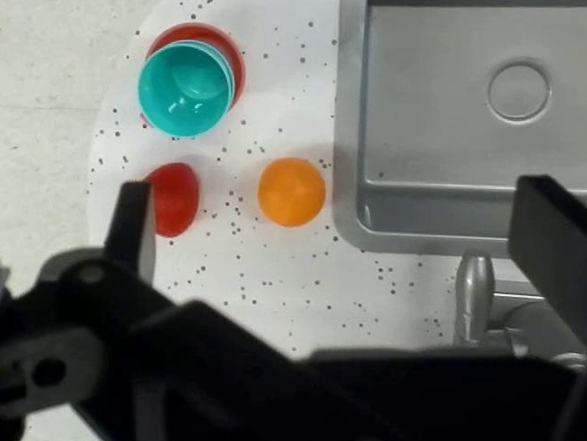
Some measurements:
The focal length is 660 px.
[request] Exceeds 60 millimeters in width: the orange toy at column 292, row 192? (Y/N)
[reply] N.
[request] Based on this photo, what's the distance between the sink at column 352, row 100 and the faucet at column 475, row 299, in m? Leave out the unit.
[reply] 0.13
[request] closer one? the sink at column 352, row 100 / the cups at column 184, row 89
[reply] cups
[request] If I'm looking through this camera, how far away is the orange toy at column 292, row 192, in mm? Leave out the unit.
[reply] 393
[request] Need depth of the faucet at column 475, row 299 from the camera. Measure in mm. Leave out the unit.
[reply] 369
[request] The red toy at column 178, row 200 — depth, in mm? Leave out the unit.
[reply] 415
